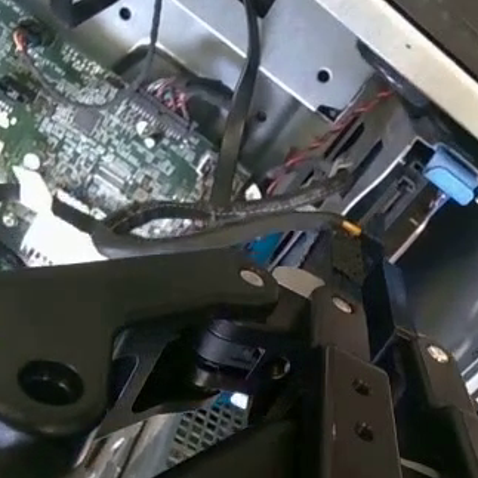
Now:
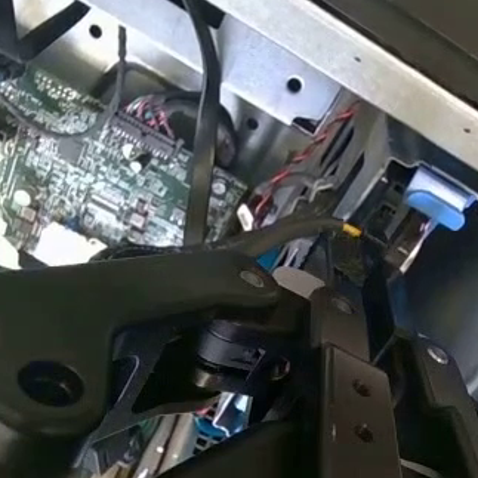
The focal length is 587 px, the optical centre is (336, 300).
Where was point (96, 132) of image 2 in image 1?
[114, 106]
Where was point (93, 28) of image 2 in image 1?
[124, 11]
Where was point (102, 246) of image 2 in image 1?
[103, 215]
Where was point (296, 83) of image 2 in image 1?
[325, 75]
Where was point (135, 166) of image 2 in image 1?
[148, 142]
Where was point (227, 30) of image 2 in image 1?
[270, 21]
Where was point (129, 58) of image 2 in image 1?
[156, 41]
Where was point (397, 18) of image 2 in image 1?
[444, 16]
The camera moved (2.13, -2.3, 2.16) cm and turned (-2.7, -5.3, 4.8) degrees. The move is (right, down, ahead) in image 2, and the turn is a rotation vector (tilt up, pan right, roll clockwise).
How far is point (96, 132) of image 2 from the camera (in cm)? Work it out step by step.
In image 1: (114, 106)
Lens distortion: small
Without the rotation = (114, 106) rotated by (2.7, 5.3, -4.8) degrees = (155, 98)
Parallax in x = 155 - 96 = 59 px
Pixels from centre = 155 - 336 = -181 px
Depth = (focal length * move right - pixels from centre * move ahead) / parallax = (587 * 2.13 - (-181) * 2.16) / 59 = (1250.31 - (-390.96)) / 59 = 1641.27 / 59 = 27.8 cm
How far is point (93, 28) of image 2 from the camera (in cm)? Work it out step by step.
In image 1: (124, 11)
Lens distortion: small
Without the rotation = (124, 11) rotated by (2.7, 5.3, -4.8) degrees = (155, 2)
Parallax in x = 155 - 93 = 62 px
Pixels from centre = 155 - 336 = -181 px
Depth = (focal length * move right - pixels from centre * move ahead) / parallax = (587 * 2.13 - (-181) * 2.16) / 62 = (1250.31 - (-390.96)) / 62 = 1641.27 / 62 = 26.5 cm
